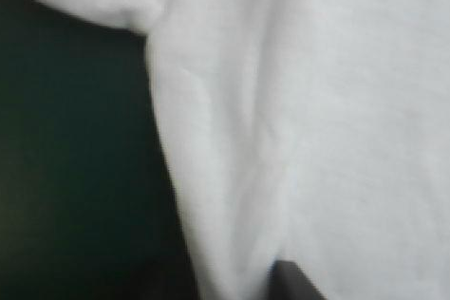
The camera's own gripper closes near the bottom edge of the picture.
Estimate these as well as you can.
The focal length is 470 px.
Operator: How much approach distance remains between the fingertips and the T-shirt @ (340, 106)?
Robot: About 0.7 inches.
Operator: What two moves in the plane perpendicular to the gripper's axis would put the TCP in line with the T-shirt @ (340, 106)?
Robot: 1.2 inches right, 1.8 inches up.
